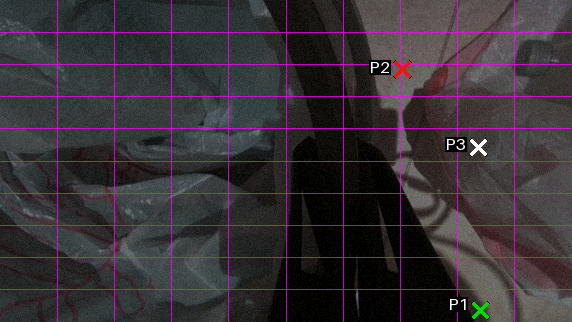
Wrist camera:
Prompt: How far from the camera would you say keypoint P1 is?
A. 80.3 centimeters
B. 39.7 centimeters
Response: B

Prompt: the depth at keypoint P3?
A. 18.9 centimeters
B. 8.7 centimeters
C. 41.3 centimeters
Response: A

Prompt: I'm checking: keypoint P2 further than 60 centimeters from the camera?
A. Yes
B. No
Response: B

